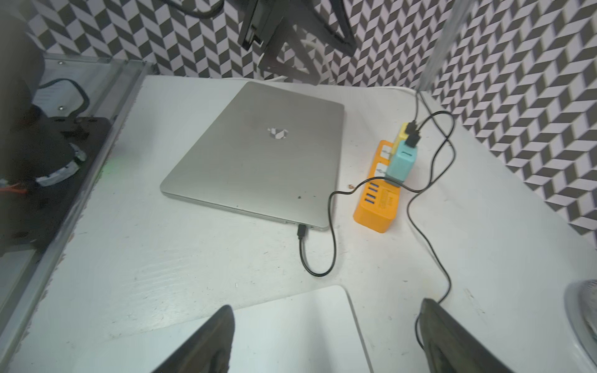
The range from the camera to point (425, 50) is 60.3 cm.
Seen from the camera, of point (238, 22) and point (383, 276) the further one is point (238, 22).
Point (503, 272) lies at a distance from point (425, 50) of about 58.3 cm.
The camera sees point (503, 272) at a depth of 28.7 cm.
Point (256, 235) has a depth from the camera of 25.7 cm.
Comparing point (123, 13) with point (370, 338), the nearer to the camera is point (370, 338).
